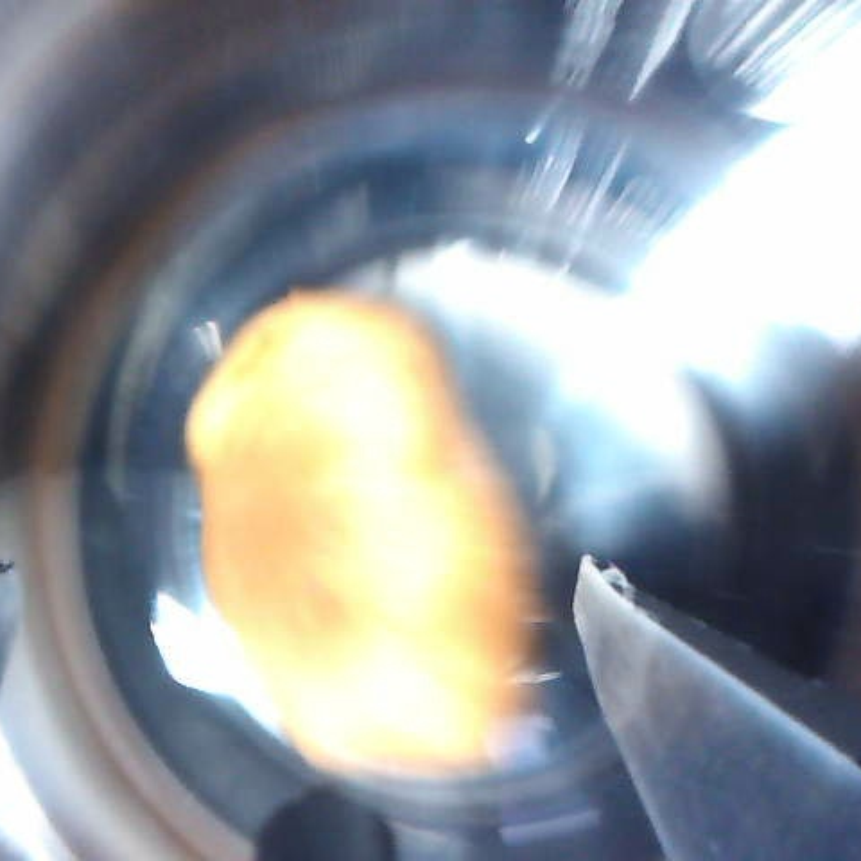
**Question:** how far the potato @ 356,558 from gripper fingers
Measure in centimeters. Number only.
**Answer:** 2.3

